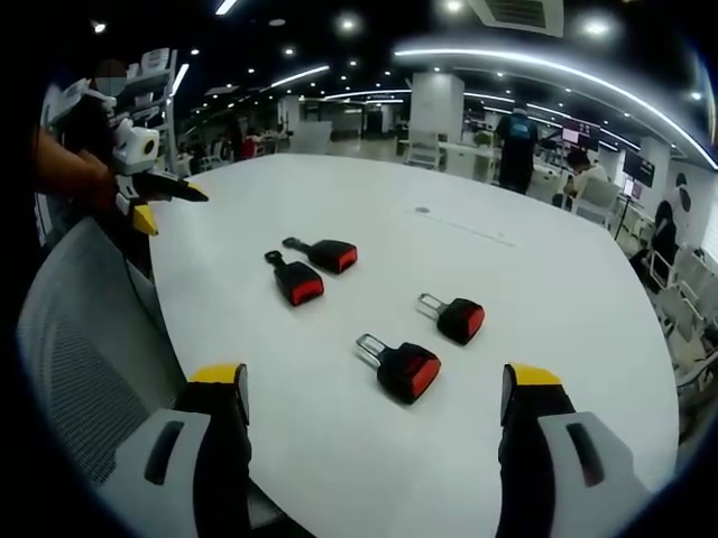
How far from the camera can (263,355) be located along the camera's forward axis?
0.231m

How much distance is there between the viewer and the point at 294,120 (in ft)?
17.257

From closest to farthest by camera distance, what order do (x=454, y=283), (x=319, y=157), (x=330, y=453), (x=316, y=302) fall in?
(x=330, y=453)
(x=316, y=302)
(x=454, y=283)
(x=319, y=157)

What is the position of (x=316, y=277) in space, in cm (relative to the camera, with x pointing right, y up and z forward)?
(-6.6, -1.7, 31.1)

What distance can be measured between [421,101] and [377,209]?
18.069ft

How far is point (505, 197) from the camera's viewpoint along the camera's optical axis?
32.27 inches

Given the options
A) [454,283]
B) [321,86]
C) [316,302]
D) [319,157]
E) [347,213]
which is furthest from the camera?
[321,86]

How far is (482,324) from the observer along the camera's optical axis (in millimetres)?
275

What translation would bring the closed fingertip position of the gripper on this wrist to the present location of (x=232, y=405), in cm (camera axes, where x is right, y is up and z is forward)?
(-4.1, 2.3, -7.6)

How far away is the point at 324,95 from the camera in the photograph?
17.237 feet

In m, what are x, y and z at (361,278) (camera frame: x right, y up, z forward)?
(-0.007, -0.021, 0.356)

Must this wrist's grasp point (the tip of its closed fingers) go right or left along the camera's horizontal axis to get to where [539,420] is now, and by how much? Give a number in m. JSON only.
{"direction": "right", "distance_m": 0.041}

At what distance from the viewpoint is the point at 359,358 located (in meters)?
0.238

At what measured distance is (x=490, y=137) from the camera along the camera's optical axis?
296.5 centimetres

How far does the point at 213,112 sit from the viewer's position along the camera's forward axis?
425.7 cm

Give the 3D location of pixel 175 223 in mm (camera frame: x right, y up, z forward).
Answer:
(-613, 130, 571)

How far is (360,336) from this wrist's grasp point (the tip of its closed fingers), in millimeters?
139

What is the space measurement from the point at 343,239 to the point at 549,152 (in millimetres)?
4251

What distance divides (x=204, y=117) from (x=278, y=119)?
6.833ft

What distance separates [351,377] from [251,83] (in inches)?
280.13

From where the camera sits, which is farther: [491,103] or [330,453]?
[491,103]

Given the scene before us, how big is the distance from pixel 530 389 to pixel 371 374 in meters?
0.187

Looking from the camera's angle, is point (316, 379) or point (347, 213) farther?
point (347, 213)

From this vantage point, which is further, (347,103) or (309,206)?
(347,103)

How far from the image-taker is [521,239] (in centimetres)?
49.7

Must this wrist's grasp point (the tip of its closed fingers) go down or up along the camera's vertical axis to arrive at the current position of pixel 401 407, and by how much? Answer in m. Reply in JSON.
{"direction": "down", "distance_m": 0.070}

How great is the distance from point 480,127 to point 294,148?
4739 mm
